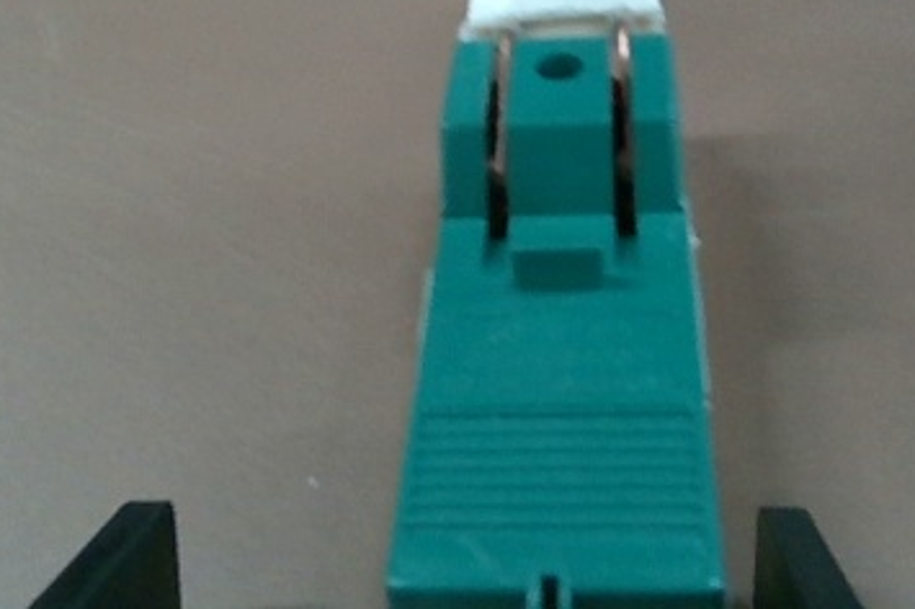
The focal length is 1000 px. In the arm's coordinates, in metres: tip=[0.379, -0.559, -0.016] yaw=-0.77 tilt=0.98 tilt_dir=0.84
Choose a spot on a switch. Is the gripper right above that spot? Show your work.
Switch: at (563, 409)
Spot straight below the gripper: (466, 564)
Error right in the picture ≈ 0.018 m
Error up in the picture ≈ 0.004 m
Picture right, in the arm's axes = (cos(yaw), sin(yaw)) = (cos(-0.77), sin(-0.77)) = (0.718, -0.696)
Picture up, in the arm's axes = (-sin(yaw), cos(yaw)) = (0.696, 0.718)
Move = error right * picture right + error up * picture up = 0.018 * (0.718, -0.696) + 0.004 * (0.696, 0.718) = (0.016, -0.010) m
New position = tip + move = (0.379, -0.559) + (0.016, -0.010) = (0.395, -0.569) m
Distance to move = sqrt(0.016^2 + (-0.010)^2) = 0.019 m
Lined up (within 0.02 m)? 0.019 < 0.02, so yes
